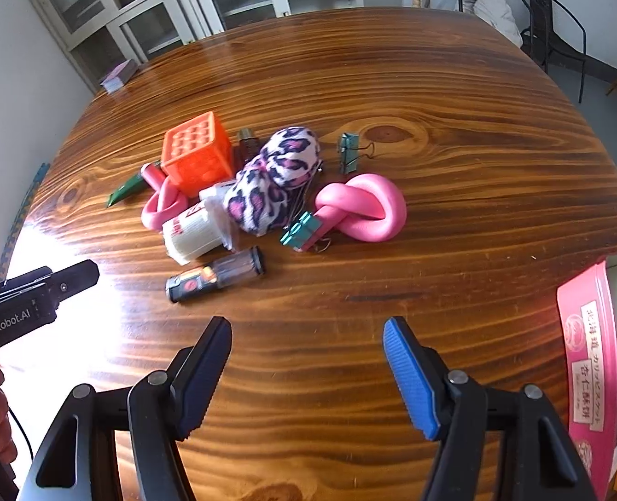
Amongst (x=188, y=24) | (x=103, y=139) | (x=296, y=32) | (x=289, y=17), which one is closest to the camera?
(x=103, y=139)

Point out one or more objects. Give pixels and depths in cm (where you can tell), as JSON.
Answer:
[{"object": "dark lighter-like bottle", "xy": [217, 276], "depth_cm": 20.2}, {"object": "leopard-print cloth", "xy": [274, 177], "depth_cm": 19.4}, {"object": "orange cube", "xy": [197, 153], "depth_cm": 21.1}, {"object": "white roll", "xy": [195, 232], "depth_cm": 19.4}, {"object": "pink tin", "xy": [590, 370]}]

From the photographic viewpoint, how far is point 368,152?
241mm

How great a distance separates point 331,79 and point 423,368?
33.5cm

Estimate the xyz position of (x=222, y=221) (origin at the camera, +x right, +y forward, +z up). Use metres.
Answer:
(-0.063, 0.200, 0.021)

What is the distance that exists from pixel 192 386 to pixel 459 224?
206mm

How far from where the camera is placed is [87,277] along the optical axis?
145 millimetres

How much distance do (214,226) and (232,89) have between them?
0.811 ft

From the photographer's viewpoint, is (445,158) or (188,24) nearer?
(445,158)

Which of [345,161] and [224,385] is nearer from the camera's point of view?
[224,385]

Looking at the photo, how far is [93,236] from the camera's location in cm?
26.5

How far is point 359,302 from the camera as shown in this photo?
0.19 meters

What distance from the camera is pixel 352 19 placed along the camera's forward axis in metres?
0.40

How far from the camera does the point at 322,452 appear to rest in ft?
0.48

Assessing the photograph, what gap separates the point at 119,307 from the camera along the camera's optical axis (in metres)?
0.22

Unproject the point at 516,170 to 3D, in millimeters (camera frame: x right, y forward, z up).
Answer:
(198, 208, 75)

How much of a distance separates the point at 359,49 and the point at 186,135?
0.29 metres

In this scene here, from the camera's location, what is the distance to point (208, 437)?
16.0cm
